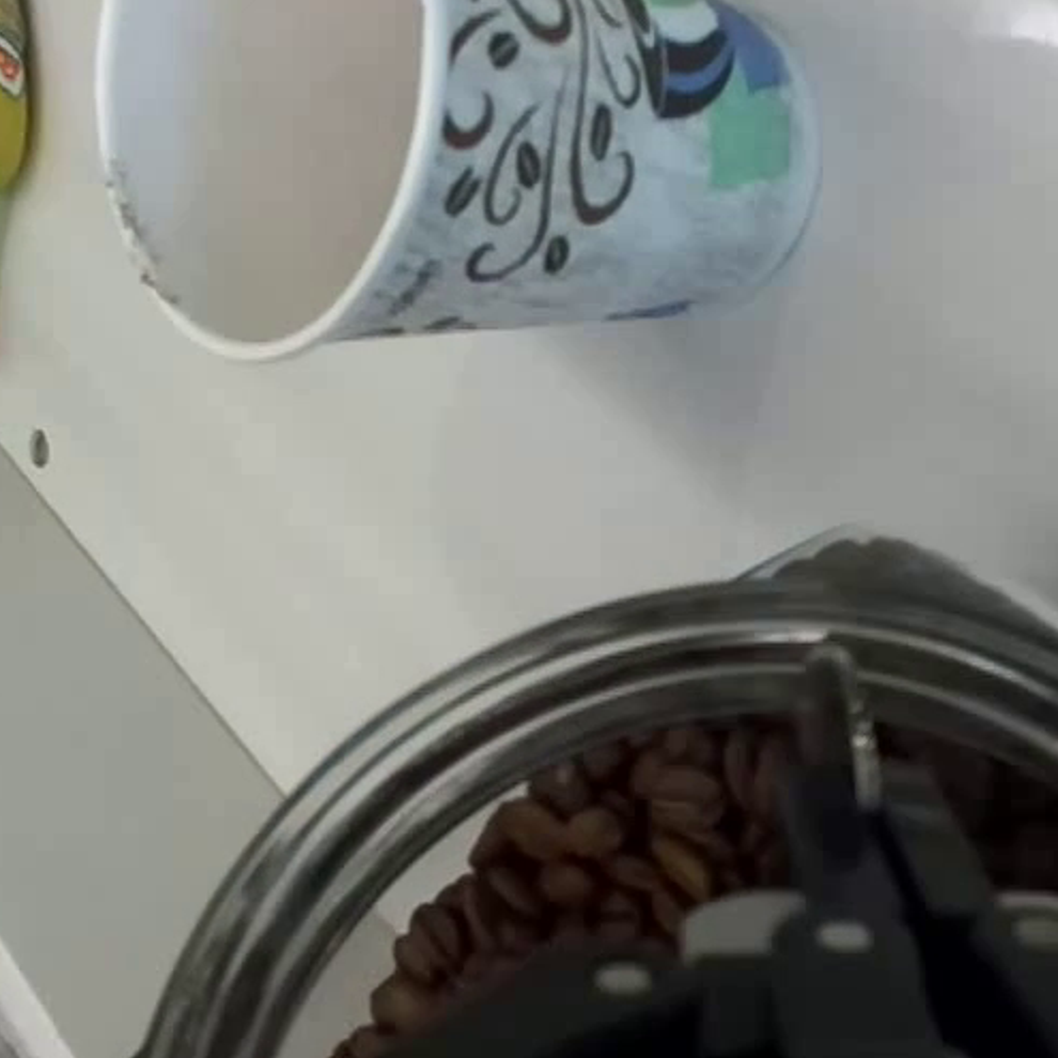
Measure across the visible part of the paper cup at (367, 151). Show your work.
Real size ≈ 13.1 cm
Endpoints: (105, 151), (815, 151)
Size in the image = 815 - 105 = 710 px
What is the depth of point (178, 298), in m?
0.268
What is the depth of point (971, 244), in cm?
28.8
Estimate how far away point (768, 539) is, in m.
0.327
